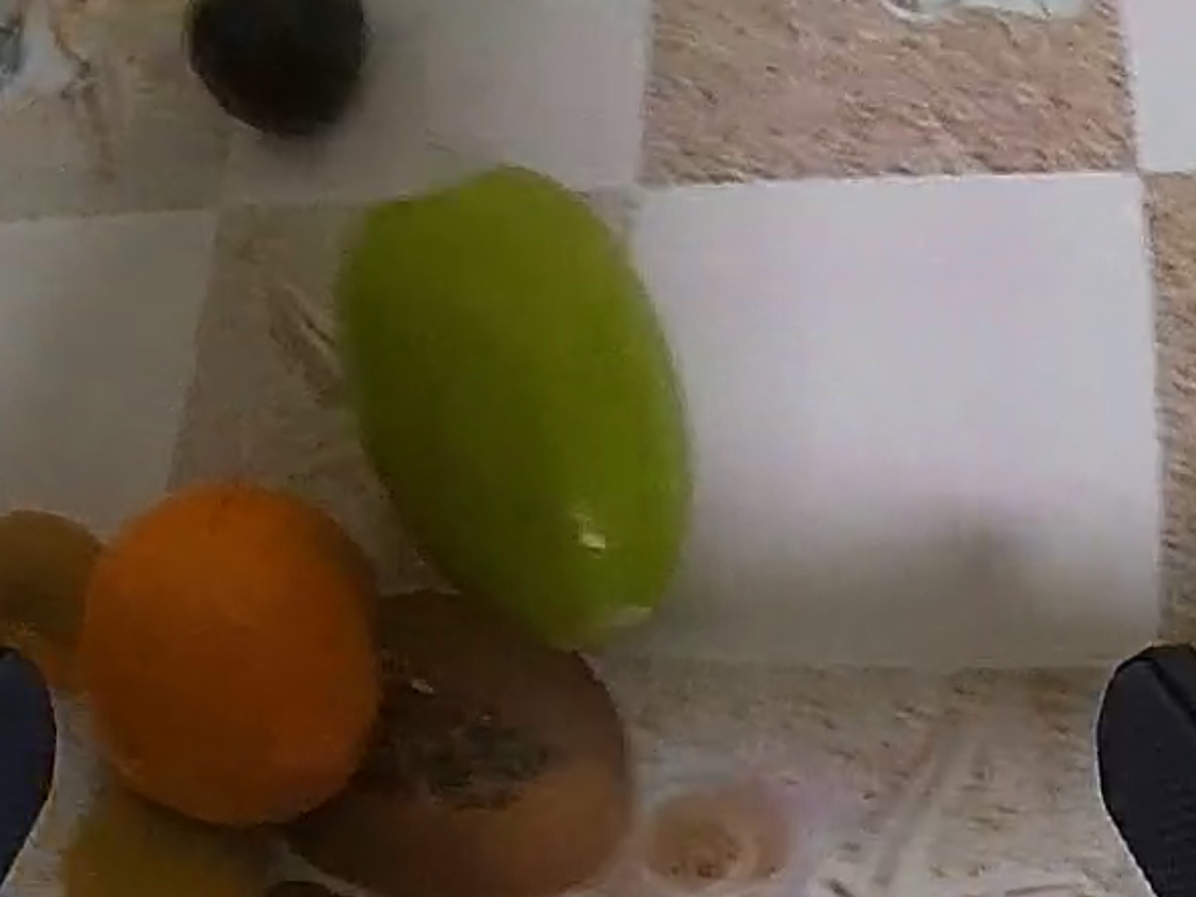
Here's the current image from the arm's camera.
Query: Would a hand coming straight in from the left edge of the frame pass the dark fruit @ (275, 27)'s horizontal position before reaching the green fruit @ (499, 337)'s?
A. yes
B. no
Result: A. yes
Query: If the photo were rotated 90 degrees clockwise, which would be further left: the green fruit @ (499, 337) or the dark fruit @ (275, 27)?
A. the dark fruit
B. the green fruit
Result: B. the green fruit
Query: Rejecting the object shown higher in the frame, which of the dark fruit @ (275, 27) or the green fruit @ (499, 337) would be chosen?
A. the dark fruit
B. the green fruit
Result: B. the green fruit
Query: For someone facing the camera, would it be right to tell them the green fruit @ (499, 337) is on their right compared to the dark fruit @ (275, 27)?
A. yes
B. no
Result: B. no
